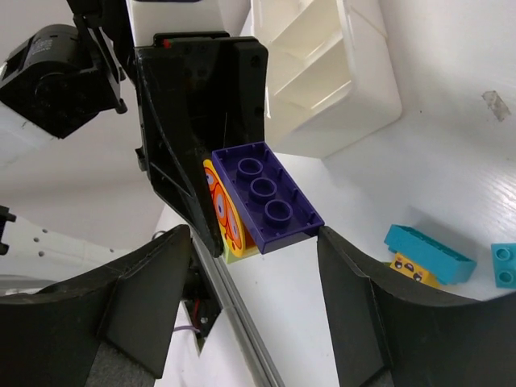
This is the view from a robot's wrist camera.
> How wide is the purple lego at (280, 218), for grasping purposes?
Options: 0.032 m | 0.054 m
0.032 m
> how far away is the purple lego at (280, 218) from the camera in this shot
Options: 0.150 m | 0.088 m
0.150 m
